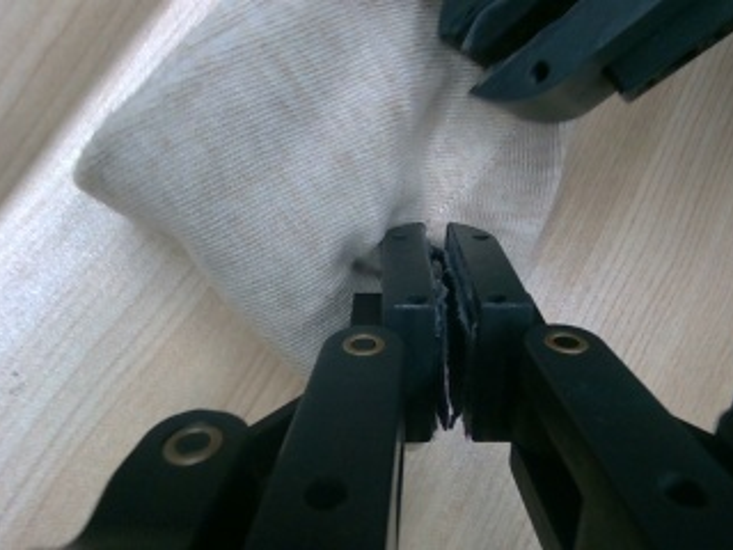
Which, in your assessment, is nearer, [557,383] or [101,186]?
[557,383]

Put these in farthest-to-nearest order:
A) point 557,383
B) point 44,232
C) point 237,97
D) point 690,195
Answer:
1. point 690,195
2. point 44,232
3. point 237,97
4. point 557,383

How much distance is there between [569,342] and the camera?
6.9cm

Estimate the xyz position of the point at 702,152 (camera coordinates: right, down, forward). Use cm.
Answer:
(9.7, -3.5, 13.6)

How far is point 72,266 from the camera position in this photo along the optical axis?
10.9cm

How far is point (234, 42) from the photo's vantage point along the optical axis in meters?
0.080

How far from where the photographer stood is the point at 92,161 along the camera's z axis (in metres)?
0.084

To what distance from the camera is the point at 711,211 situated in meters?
0.134

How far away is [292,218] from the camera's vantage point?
85 millimetres

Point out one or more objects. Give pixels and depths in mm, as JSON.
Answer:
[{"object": "small beige knitted cloth", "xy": [294, 147], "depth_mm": 84}]

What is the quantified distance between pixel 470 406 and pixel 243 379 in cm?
5.4

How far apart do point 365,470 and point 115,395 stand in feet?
0.252

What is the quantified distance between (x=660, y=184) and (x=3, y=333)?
162mm

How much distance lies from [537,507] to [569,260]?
74 mm

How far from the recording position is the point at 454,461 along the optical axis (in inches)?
4.51

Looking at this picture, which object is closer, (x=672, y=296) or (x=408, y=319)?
(x=408, y=319)

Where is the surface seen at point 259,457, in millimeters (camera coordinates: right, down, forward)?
(-13, 23, 63)

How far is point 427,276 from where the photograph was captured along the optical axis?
8.1 centimetres
